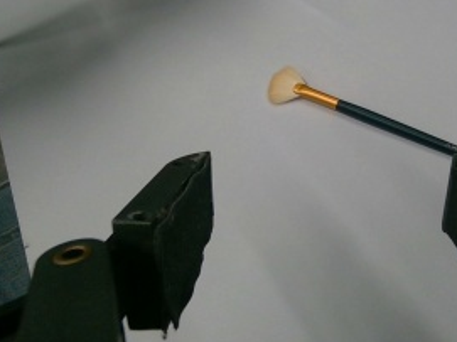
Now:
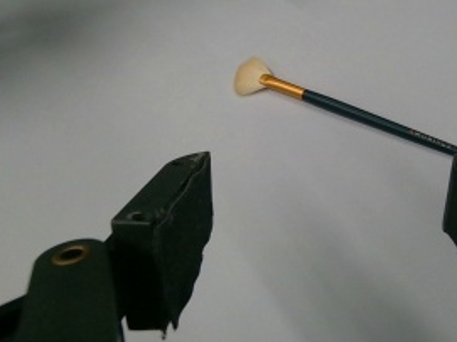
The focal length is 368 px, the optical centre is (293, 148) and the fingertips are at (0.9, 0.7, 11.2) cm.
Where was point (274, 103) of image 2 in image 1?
[306, 112]
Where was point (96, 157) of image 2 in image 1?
[132, 160]
